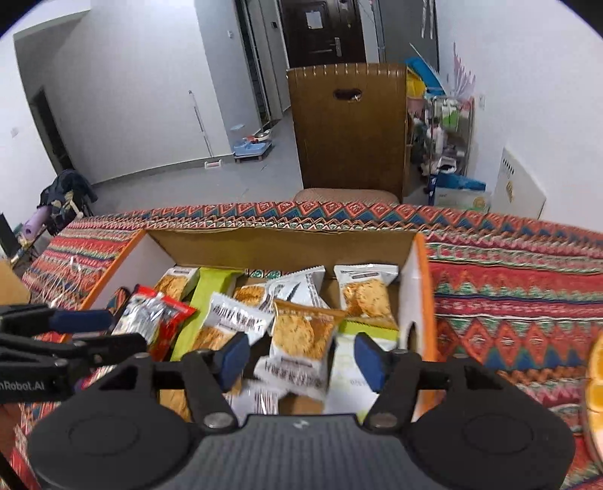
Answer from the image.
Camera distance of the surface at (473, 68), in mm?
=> roughly 1059 mm
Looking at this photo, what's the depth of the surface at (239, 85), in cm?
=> roughly 241.1 cm
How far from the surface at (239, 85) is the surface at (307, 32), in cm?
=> roughly 185.6 cm
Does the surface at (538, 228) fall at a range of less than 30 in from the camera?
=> yes
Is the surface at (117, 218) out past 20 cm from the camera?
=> yes
